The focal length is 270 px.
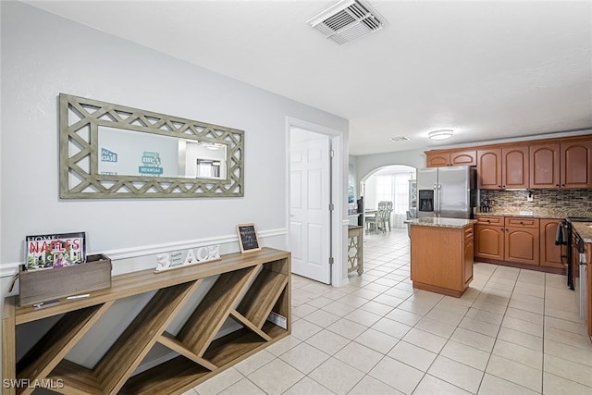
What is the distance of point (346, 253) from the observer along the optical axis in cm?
396

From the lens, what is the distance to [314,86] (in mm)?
2760

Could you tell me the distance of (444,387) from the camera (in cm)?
185

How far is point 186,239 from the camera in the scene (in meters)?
2.22

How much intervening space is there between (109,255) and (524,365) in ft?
10.4

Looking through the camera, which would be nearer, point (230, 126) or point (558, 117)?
point (230, 126)

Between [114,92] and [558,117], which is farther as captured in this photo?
[558,117]

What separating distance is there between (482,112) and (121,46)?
4.14 m

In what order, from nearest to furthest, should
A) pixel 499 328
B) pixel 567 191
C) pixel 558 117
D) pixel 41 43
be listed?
pixel 41 43 < pixel 499 328 < pixel 558 117 < pixel 567 191

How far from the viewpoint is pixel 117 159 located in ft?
6.09

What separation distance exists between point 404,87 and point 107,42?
2.61 m

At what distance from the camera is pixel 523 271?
4641mm

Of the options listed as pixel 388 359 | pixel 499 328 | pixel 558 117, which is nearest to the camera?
pixel 388 359

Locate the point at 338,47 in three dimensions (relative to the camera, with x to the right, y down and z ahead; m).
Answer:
(0.32, -1.13, 2.03)

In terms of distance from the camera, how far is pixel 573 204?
189 inches

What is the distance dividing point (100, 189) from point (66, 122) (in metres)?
0.44

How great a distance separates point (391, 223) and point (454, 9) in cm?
962

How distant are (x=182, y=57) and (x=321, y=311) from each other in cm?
284

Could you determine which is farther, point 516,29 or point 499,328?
point 499,328

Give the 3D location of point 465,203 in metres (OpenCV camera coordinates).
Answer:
(3.19, 0.12, 5.06)

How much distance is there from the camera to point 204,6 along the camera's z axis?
1582 millimetres

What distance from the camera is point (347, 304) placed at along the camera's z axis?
322 cm

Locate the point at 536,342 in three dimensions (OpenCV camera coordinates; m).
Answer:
(2.14, 1.29, 2.39)
